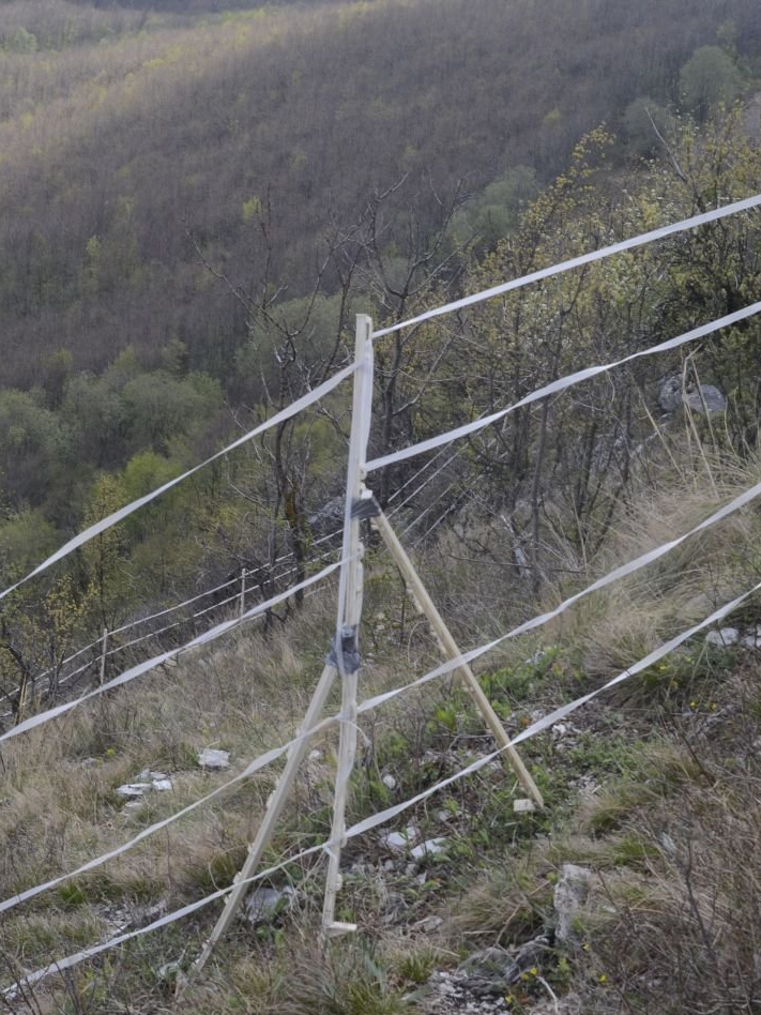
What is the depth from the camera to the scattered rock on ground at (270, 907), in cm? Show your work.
Edge pixels: (245, 902), (295, 902)
Physical size across the view ≈ 13.6 cm
Size in pixels = 295 − 245 = 50 px
Focal length ≈ 1290 px
Distance = focal length × physical size / size in pixels = 1290 × 13.6 / 50 = 350.9 cm
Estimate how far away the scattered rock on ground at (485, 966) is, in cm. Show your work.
Edge pixels: (457, 969), (511, 969)
Physical size across the view ≈ 12.6 cm
Size in pixels = 511 − 457 = 54 px
Distance = focal length × physical size / size in pixels = 1290 × 12.6 / 54 = 301.0 cm
